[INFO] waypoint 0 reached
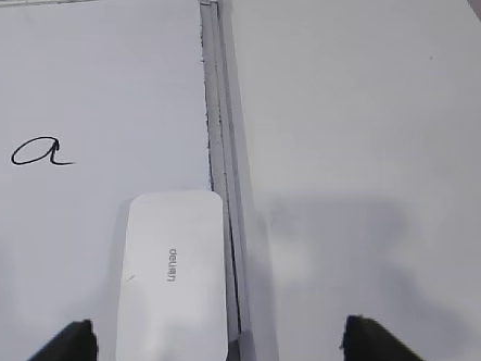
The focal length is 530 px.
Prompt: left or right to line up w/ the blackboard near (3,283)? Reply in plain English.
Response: The answer is left.

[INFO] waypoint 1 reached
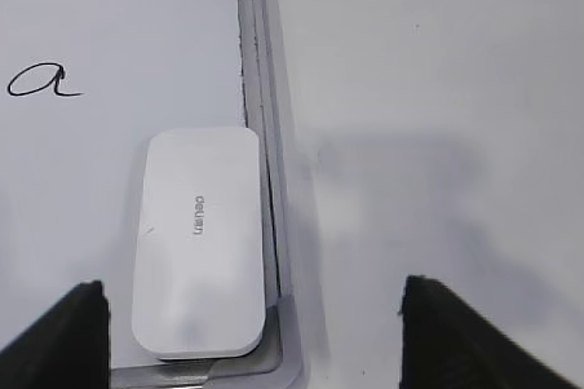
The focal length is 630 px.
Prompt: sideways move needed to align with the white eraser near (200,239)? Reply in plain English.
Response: For the white eraser near (200,239): 2.3 cm left.

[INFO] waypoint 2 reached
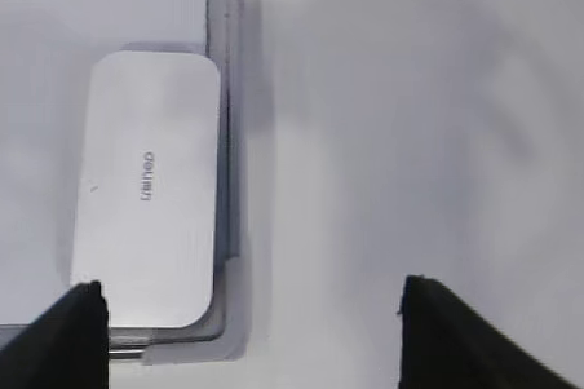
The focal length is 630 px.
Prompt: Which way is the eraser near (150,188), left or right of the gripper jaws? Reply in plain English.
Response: Left.

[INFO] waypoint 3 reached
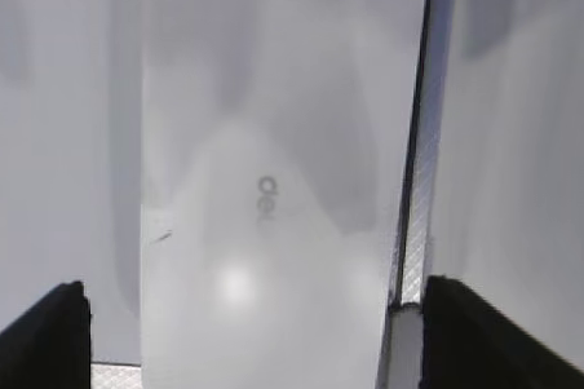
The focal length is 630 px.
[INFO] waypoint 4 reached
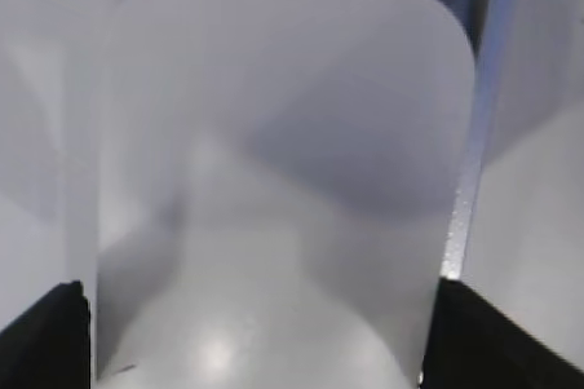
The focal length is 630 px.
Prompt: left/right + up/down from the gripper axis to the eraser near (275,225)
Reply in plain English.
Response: Roughly 0.4 cm right and 2.5 cm up.

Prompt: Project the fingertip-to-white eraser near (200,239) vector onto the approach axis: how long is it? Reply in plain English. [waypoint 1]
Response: 17.6 cm.

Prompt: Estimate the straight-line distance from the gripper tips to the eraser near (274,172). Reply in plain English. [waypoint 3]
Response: Around 4.7 cm to the eraser near (274,172).

